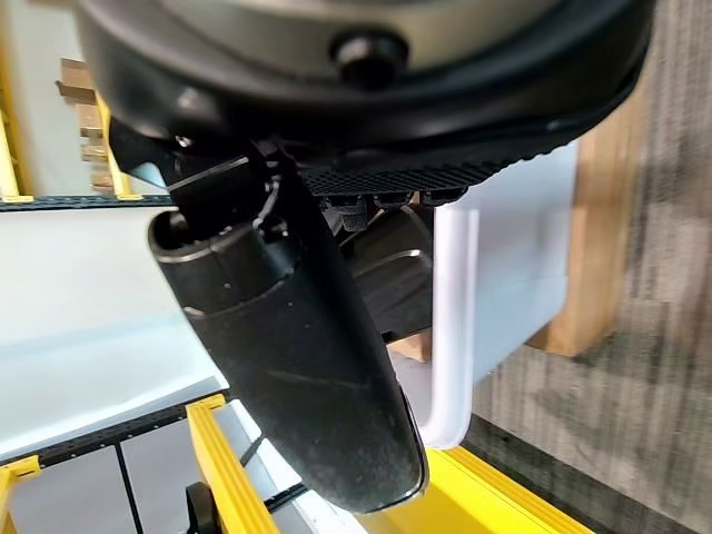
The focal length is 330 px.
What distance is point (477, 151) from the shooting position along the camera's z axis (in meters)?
0.06

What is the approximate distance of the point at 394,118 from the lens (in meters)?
0.06

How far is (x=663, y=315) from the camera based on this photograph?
1.686 ft

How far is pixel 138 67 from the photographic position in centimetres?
4.7

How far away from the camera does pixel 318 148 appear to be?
63 mm

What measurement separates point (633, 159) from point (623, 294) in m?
0.21

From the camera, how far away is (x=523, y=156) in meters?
0.06

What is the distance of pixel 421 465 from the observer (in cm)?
10.2

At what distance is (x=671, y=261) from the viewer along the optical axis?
19.55 inches

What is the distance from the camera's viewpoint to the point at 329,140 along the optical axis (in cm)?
6.1

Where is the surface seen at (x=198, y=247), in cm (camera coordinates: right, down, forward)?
(-3.1, -0.6, 6.5)

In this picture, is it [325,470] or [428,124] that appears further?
[325,470]

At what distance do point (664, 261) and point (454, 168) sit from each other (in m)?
0.62

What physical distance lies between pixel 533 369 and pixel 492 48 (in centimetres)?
77.5

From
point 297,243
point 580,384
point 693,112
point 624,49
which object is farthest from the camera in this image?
point 580,384

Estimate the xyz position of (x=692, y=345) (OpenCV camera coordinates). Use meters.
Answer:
(0.503, 0.103, 0.491)

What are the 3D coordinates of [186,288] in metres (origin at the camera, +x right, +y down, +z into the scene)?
(-0.035, 0.002, 0.069)

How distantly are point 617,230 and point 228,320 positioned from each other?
2.164ft

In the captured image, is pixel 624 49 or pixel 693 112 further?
pixel 693 112

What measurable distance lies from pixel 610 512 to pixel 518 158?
851 millimetres

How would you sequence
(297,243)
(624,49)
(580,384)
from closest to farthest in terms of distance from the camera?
(624,49) < (297,243) < (580,384)

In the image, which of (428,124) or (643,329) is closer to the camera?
(428,124)

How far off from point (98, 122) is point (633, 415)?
209.4 cm
